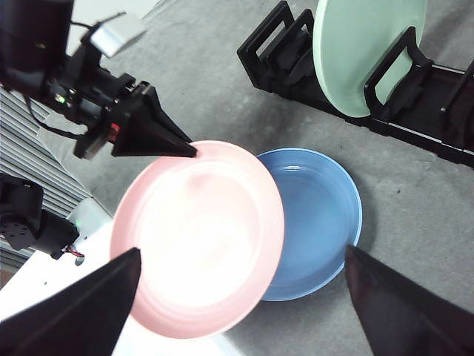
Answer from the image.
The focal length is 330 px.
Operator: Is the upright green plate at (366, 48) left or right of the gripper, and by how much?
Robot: right by 15.3 centimetres
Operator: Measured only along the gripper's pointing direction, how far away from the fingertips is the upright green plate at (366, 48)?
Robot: 34.0 centimetres
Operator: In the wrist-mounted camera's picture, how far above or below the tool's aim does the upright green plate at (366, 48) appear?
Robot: up by 7.0 centimetres
